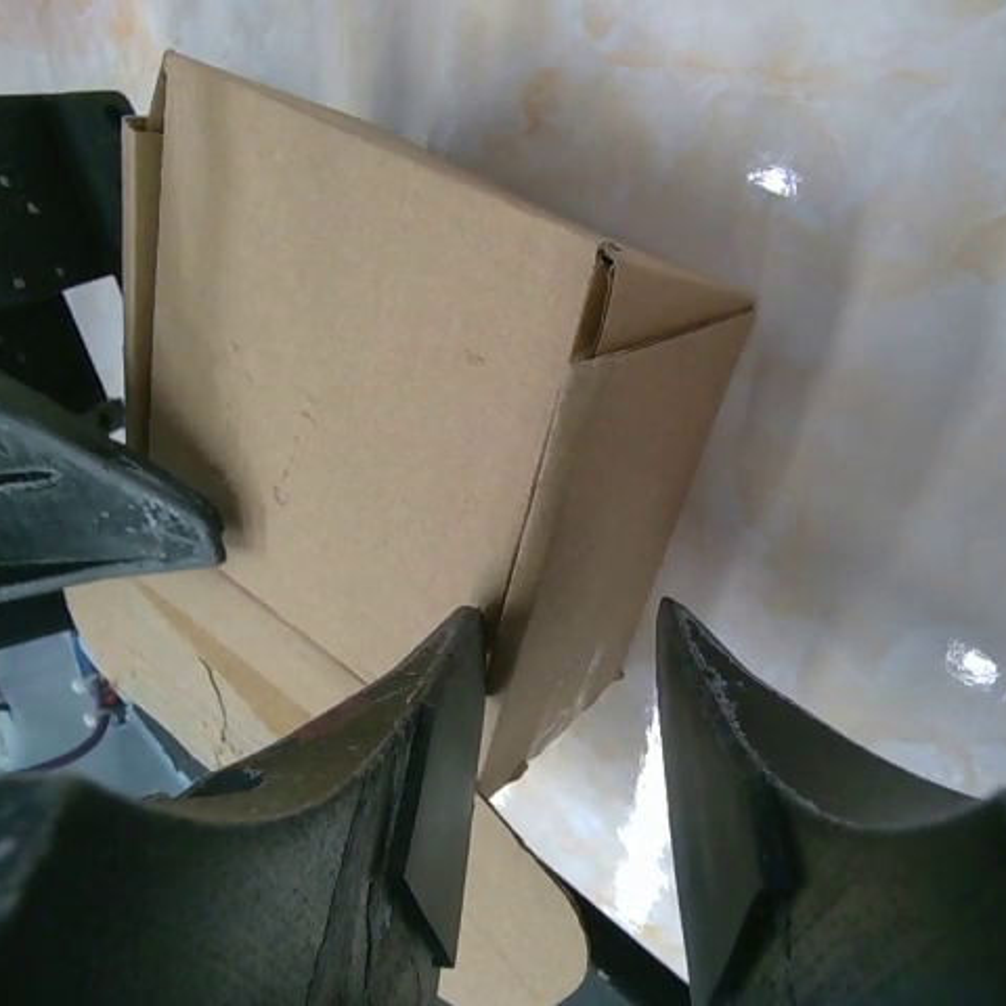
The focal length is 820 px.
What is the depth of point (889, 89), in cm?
13.6
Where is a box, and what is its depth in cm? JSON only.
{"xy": [439, 399], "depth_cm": 13.6}
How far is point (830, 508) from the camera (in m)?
0.16
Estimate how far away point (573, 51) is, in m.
0.18
